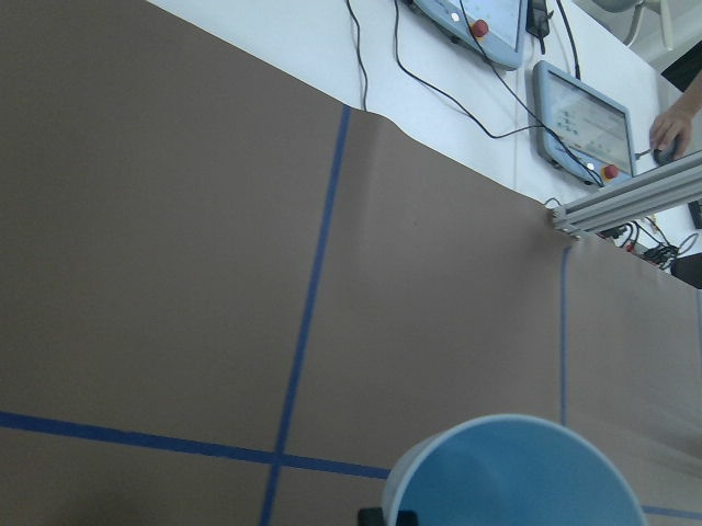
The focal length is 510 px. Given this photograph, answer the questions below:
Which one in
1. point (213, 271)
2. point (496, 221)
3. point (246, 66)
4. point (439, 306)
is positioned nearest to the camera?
point (213, 271)

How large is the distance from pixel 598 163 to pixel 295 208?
773mm

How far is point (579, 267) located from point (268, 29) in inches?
22.87

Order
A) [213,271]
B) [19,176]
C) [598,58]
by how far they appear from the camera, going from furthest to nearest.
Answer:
1. [598,58]
2. [213,271]
3. [19,176]

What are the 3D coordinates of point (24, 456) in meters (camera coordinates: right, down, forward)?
(-0.232, 0.135, 0.359)

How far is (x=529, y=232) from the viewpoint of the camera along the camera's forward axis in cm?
74.2

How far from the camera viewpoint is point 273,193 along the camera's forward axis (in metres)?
0.523

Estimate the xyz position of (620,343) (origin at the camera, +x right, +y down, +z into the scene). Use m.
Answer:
(0.426, 0.123, 0.807)

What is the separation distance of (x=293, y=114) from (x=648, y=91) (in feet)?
3.886

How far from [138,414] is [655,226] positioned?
1180 millimetres

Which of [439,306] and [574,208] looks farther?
[574,208]

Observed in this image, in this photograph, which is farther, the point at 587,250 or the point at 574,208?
the point at 587,250

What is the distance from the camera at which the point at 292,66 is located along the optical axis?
71.1cm

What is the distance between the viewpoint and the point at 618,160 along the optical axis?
109.2 centimetres

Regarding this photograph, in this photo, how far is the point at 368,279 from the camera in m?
0.563

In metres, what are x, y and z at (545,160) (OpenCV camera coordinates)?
(0.375, -0.204, 0.986)

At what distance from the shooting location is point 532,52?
1.055 meters

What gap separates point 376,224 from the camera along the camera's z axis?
58.9 cm

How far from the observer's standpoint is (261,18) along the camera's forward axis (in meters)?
0.702

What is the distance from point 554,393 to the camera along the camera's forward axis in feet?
2.270

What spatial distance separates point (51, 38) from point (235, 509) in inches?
17.04

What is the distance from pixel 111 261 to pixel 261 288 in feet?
0.439

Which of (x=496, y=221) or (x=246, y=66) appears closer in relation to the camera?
(x=246, y=66)
